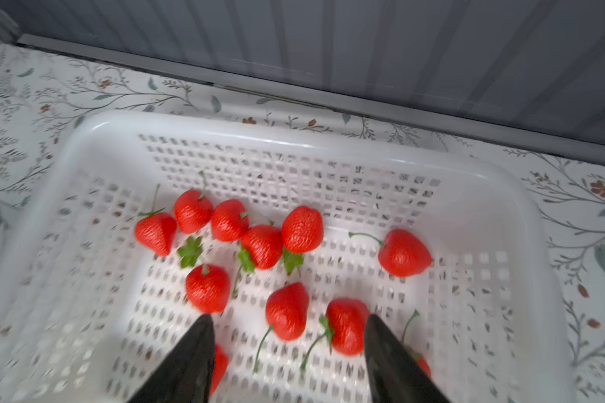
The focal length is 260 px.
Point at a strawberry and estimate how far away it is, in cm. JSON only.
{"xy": [405, 258], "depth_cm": 21.8}
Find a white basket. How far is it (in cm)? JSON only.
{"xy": [84, 312], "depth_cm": 22.3}
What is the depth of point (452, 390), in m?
0.198
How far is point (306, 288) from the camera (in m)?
0.248
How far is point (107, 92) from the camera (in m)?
0.374
